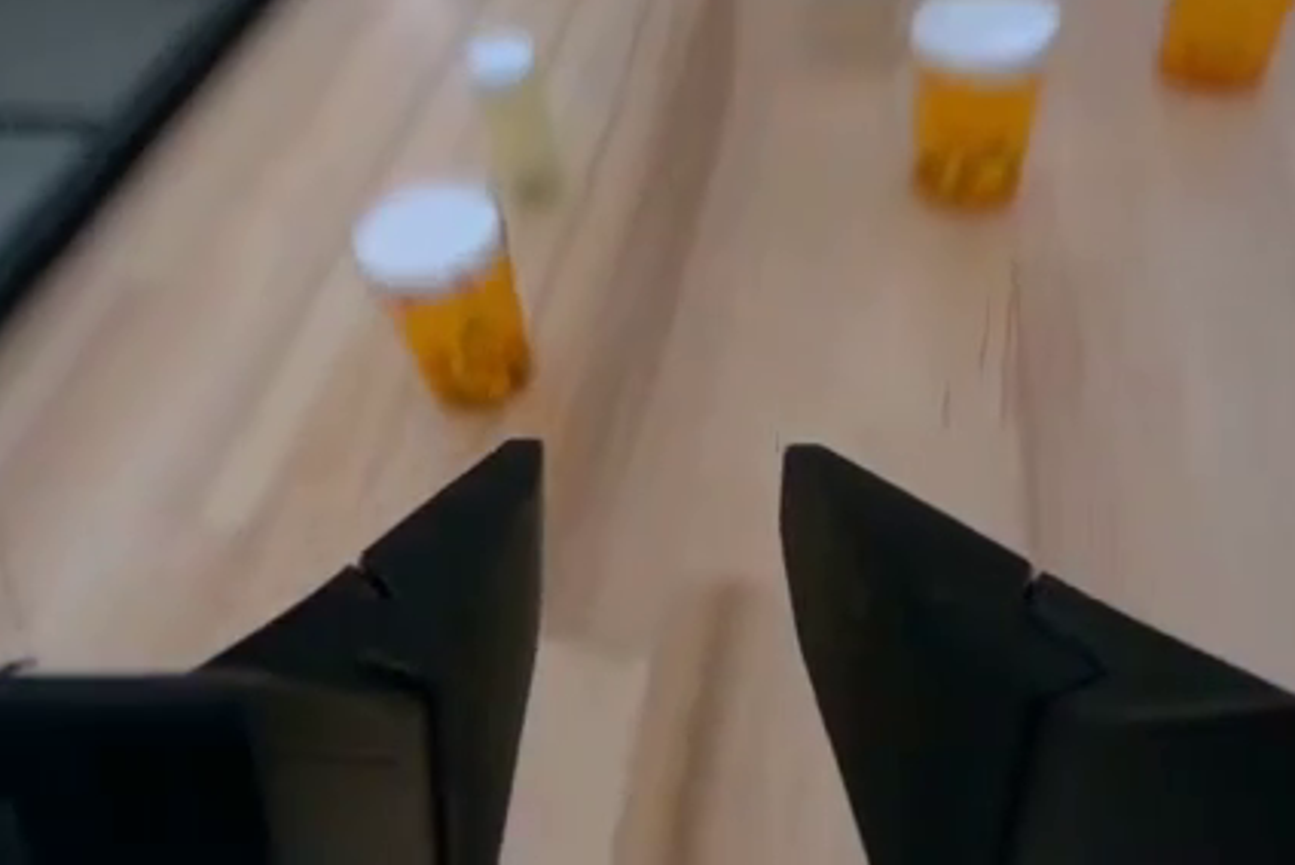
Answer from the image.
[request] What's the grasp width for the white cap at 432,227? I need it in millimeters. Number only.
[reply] 45
